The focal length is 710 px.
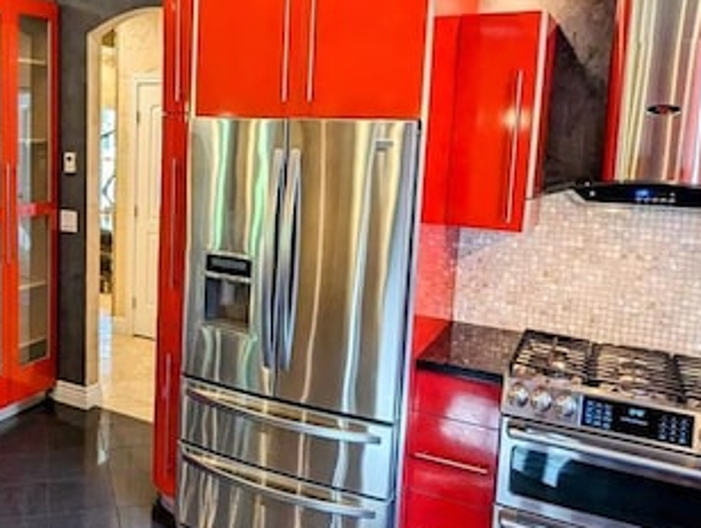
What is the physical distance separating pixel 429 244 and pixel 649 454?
3.10ft

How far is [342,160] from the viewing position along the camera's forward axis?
2.57m

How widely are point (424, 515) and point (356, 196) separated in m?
1.24

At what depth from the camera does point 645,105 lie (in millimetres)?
2640

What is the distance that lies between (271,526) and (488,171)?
1.61m

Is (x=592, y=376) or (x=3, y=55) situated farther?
(x=3, y=55)

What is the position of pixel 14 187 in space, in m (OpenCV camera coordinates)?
(-1.90, -0.43, 3.72)

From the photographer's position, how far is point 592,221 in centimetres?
304

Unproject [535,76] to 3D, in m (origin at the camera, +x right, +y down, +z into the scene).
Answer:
(0.65, -0.69, 2.71)

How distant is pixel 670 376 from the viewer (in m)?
2.71

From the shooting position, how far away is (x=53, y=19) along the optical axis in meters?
3.83

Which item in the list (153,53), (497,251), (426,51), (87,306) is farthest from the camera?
(153,53)

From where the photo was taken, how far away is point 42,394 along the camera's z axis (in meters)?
4.18

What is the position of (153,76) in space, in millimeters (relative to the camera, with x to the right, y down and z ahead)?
(-1528, -1466, 5247)

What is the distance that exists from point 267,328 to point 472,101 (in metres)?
1.16

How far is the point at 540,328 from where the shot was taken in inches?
124

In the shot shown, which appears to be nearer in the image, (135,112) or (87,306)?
(87,306)

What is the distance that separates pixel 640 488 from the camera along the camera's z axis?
250cm

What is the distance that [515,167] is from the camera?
2778 mm

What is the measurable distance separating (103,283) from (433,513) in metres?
4.29

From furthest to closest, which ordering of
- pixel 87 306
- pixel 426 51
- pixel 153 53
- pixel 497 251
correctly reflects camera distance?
pixel 153 53 > pixel 87 306 > pixel 497 251 > pixel 426 51

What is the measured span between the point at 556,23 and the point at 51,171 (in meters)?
2.82

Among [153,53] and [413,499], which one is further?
[153,53]
